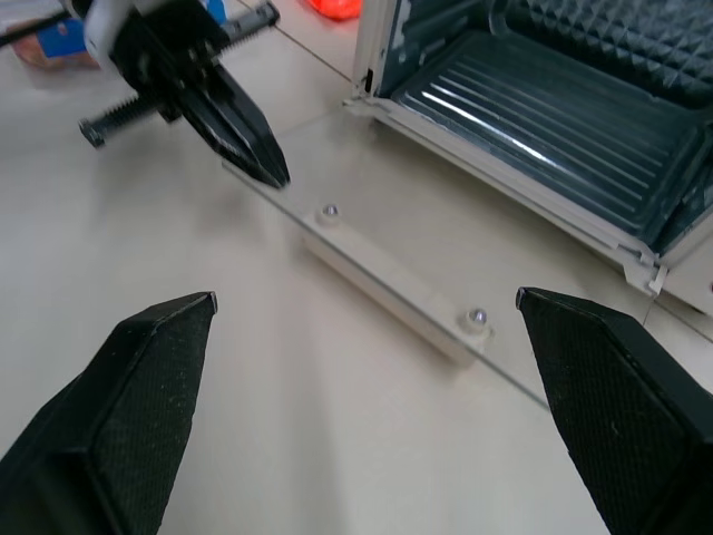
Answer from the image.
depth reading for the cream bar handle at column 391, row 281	250 millimetres.
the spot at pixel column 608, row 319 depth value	74 millimetres.
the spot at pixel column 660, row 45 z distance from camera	363 millimetres.
